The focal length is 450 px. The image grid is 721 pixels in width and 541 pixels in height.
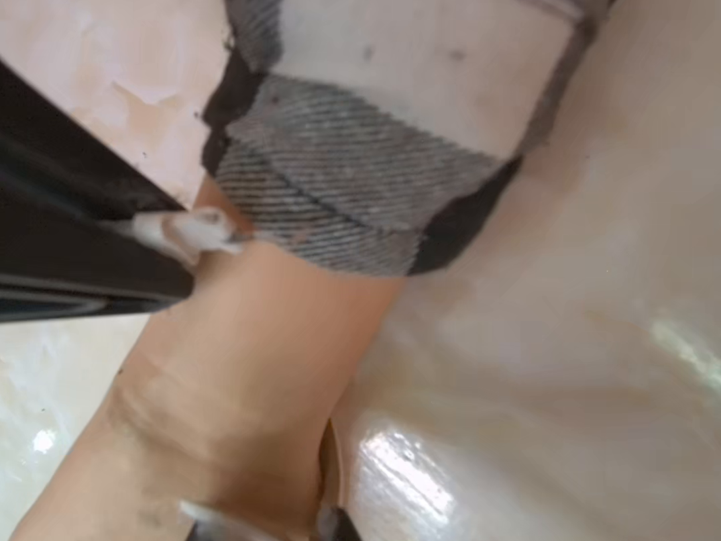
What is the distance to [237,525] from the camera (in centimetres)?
8.5

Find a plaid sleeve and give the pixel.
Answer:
[371, 121]

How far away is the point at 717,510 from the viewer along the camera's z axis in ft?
0.35

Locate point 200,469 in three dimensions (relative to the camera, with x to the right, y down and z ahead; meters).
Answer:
(-0.035, 0.040, 0.092)

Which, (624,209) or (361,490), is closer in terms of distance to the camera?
(624,209)

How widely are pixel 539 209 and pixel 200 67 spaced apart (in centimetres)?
9.1

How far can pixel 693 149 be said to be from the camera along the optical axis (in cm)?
9.9

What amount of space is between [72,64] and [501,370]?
15.0 centimetres

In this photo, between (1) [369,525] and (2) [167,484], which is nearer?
(2) [167,484]

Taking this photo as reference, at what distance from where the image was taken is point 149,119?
4.99 inches

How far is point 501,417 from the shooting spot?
0.372 feet

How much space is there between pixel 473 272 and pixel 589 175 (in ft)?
0.09

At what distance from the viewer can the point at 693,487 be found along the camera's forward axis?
0.11 m

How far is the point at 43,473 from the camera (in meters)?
0.16

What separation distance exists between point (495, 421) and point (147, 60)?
130mm

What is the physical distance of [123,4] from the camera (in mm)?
124

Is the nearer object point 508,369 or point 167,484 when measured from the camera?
point 167,484

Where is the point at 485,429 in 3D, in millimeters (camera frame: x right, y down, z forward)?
(28, 35, 115)
